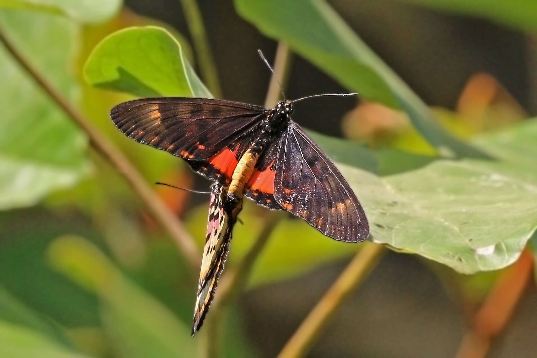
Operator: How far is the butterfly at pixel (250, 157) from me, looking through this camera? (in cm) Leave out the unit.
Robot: 16.9
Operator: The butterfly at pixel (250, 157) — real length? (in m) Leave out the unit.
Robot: 0.056
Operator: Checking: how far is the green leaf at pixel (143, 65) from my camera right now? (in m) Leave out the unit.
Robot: 0.160
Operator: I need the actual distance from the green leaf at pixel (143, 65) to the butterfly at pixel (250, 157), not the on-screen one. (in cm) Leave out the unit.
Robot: 2.9
